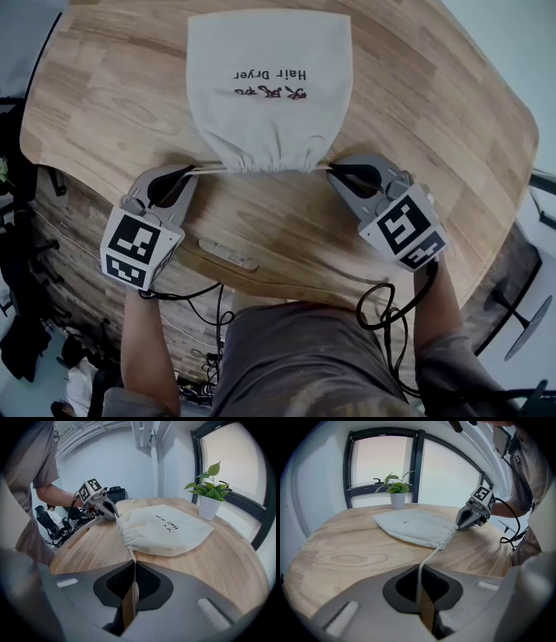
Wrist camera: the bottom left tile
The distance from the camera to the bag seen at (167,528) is 158 millimetres.
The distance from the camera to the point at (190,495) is 715 millimetres.
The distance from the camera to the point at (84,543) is 167 millimetres.
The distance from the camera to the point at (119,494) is 1632 millimetres.
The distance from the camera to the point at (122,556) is 133 millimetres.
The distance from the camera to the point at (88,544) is 163 millimetres.
